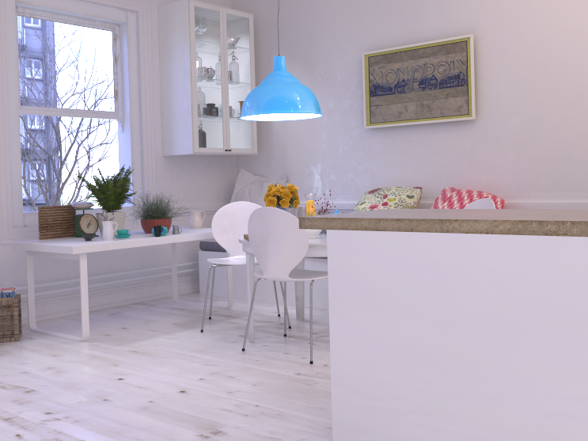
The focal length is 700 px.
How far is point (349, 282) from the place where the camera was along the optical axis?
2.56m

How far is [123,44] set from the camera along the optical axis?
19.4ft

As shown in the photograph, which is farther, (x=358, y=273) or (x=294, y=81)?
(x=294, y=81)

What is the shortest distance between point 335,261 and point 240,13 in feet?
14.1

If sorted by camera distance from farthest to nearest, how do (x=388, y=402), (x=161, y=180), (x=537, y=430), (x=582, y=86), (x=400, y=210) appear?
(x=161, y=180)
(x=582, y=86)
(x=400, y=210)
(x=388, y=402)
(x=537, y=430)

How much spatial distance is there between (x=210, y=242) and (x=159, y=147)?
0.95 metres

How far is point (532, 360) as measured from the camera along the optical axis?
2.16 metres

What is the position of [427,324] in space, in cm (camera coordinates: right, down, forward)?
(44, 34, 237)

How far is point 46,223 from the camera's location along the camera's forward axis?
16.2 feet

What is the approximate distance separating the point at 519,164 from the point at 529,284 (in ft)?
10.4

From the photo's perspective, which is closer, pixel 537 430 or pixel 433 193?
pixel 537 430

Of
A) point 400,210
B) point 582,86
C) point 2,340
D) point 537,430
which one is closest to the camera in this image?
point 537,430

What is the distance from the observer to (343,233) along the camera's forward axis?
2565 millimetres

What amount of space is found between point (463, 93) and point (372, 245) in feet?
10.3

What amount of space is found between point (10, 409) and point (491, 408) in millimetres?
2092

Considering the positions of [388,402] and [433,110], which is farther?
[433,110]

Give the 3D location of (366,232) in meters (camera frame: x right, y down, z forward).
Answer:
(0.26, 0.04, 2.50)

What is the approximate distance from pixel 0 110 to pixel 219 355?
8.17 feet

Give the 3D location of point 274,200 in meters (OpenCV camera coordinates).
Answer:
(-0.12, -0.12, 4.40)

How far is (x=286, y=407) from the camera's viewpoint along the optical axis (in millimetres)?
3083

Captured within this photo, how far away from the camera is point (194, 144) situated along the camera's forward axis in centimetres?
590

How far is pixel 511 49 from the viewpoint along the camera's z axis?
508 centimetres

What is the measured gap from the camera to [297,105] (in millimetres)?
4448
